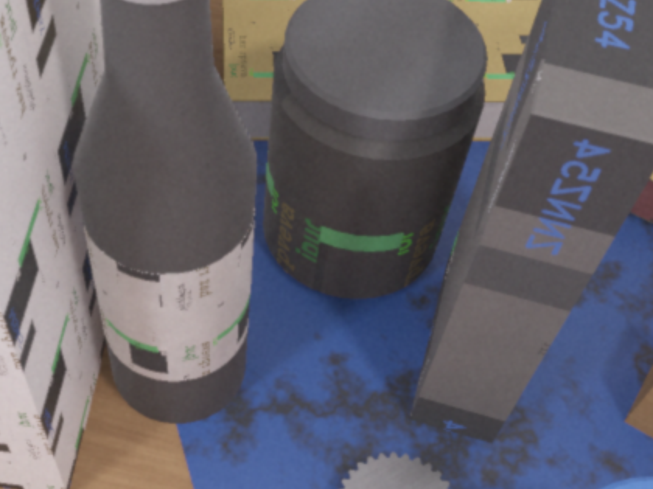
Note to self: check how much farther the spot at pixel (249, 38) is from the camera than the spot at pixel (520, 374).
Answer:
14.4 centimeters.
Note to self: check how much farther the spot at pixel (433, 280) is from the camera than the spot at pixel (364, 33).
Answer:
8.6 centimeters.
Note to self: check how much farther the spot at pixel (608, 263) is from the camera than the spot at pixel (572, 273).
Answer:
16.9 centimeters.
Range to the spot at pixel (389, 278)?
Answer:
42.8 centimeters.
